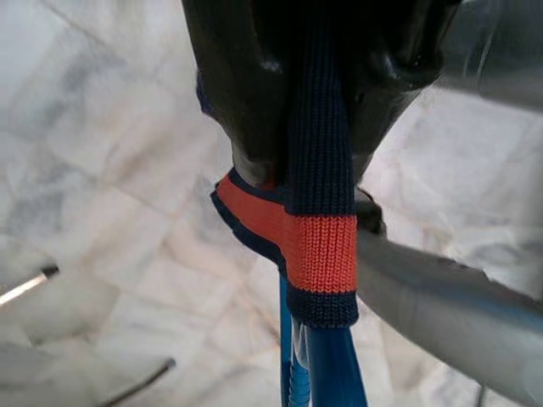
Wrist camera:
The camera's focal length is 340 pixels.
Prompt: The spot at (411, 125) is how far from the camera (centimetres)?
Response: Approximately 82.7 cm.

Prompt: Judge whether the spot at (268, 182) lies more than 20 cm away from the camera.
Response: no

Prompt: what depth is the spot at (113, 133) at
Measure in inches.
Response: It's about 30.7 in away.

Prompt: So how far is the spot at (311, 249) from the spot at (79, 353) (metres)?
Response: Looks like 1.161 m.

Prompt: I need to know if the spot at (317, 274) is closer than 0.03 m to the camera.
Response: no

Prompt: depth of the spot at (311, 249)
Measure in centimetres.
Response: Depth: 6.2 cm.

